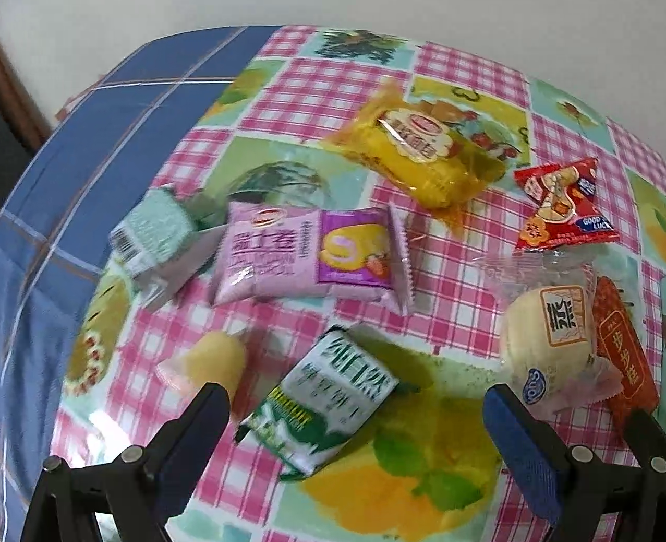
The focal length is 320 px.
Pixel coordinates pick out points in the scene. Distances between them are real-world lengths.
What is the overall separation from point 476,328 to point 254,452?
0.471 feet

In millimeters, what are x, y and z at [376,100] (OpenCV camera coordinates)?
(27, -113, 189)

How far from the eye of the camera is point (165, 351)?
0.563 feet

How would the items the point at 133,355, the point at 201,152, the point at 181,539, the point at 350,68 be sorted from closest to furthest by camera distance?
the point at 181,539, the point at 133,355, the point at 201,152, the point at 350,68

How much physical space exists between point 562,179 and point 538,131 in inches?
4.72

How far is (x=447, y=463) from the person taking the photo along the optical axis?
141mm

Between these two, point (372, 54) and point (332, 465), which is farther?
point (372, 54)

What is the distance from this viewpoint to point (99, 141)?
264mm

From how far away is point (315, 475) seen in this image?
0.464 feet

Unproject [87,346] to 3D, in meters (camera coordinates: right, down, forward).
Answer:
(-0.175, 0.048, 0.173)

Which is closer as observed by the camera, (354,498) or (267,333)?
(354,498)

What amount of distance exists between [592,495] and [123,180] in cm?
33.8

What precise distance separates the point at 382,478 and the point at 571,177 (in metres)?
0.212

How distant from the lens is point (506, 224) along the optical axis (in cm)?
20.0

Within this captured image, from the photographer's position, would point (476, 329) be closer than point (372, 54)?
Yes

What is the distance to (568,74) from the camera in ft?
0.841

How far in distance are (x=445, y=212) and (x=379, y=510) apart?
17.5 cm

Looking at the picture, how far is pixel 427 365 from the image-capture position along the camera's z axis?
0.165 meters

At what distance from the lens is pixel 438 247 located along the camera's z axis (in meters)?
0.194

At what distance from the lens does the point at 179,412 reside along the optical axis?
0.156 meters

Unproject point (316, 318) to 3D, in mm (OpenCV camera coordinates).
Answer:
(-9, 26, 177)

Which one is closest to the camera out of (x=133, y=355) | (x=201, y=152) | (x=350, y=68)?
(x=133, y=355)

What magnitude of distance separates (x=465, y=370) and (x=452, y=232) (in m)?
0.089
